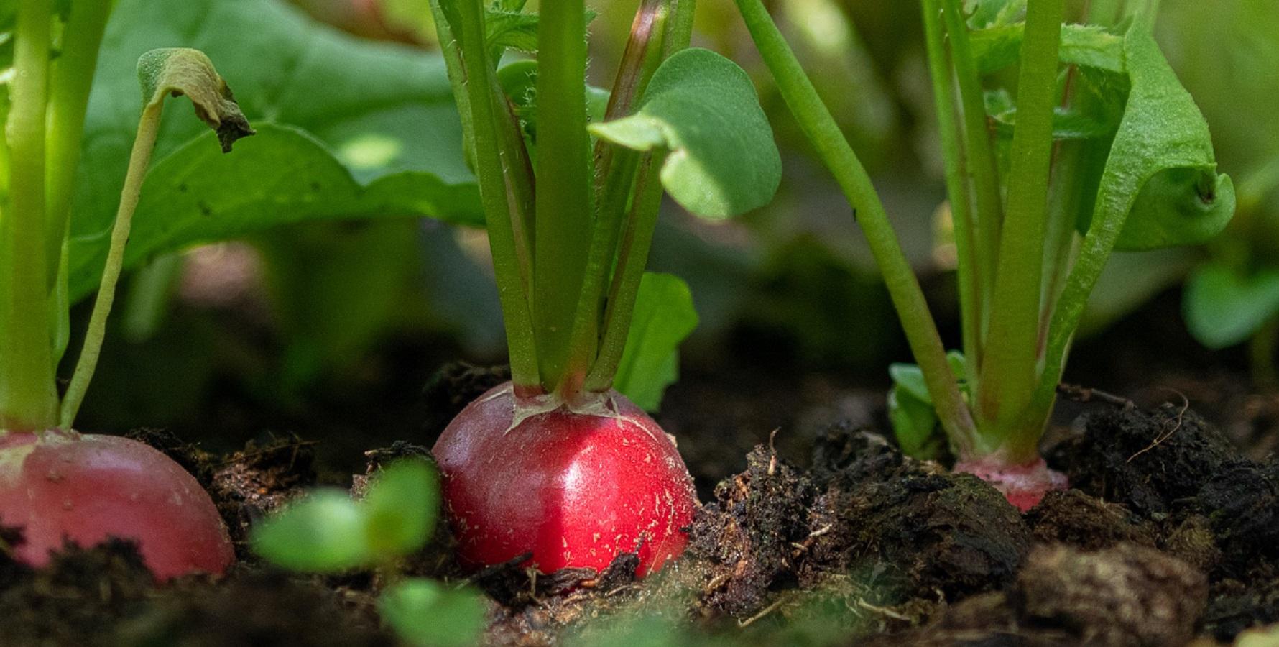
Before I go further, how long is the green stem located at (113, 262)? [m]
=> approx. 0.036 m
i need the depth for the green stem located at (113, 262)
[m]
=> approx. 0.187 m
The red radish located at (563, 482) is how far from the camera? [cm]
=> approx. 18.8 cm
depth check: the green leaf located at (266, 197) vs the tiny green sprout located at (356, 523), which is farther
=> the green leaf
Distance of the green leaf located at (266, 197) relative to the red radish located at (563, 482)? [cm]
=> approx. 8.1 cm
